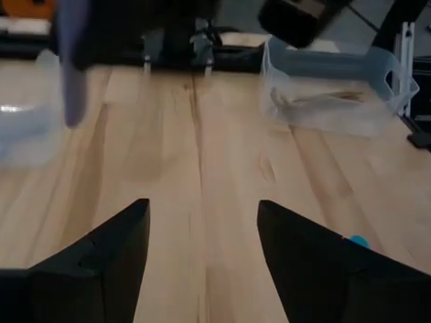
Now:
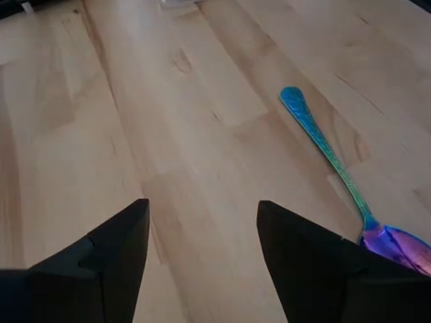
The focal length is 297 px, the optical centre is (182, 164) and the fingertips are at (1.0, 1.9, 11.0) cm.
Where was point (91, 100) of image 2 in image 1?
[180, 167]
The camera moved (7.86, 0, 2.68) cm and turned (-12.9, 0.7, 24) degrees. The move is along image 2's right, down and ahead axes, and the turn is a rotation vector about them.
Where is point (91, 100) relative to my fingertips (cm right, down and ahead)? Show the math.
In image 1: (180, 167)
Lens distortion: small
With the camera's turn undone = (180, 167) rotated by (12.9, -0.7, -24) degrees = (164, 102)
Disparity in x = 164 - 91 = 73 px
Pixels from centre = 164 - 182 = -18 px
Depth = (focal length · move right - pixels from centre · move ahead) / disparity = (297 · 7.86 - (-18) · 2.68) / 73 = (2334.42 - (-48.24)) / 73 = 2382.66 / 73 = 32.6 cm
Right of the camera = (x - centre x) · depth / focal length = (91 - 182) · 32.6 / 297 = -10.0 cm
Down from the camera = (y - centre y) · depth / focal length = (100 - 164) · 32.6 / 297 = -7.0 cm
From the fingertips = (right, down, depth) - fingertips = (-10.0, -7.0, 32.6) - (1.0, 1.9, 11.0) = (-11.0, -8.9, 21.6) cm
Would the fingertips close on that exact spot? no
